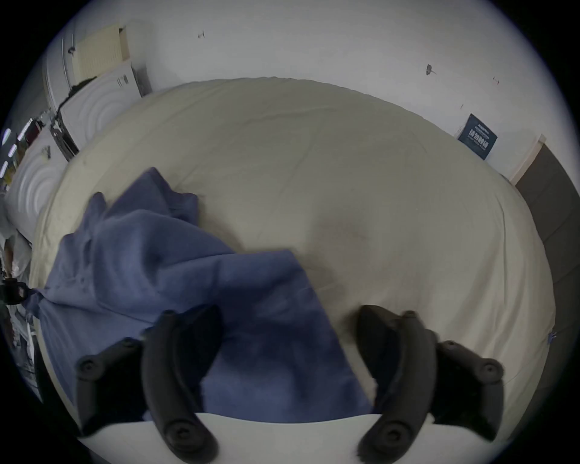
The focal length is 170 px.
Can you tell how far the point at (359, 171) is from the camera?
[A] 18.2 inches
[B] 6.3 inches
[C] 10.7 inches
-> [B]
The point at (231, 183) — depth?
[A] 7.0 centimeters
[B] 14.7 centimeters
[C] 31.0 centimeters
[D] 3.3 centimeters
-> [B]
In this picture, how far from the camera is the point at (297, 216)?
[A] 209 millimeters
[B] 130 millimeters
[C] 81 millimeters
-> [B]
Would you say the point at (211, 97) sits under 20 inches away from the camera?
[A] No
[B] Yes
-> [B]
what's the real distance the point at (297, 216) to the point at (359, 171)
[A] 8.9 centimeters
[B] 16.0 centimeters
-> [A]
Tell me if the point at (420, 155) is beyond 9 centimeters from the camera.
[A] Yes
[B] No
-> [A]
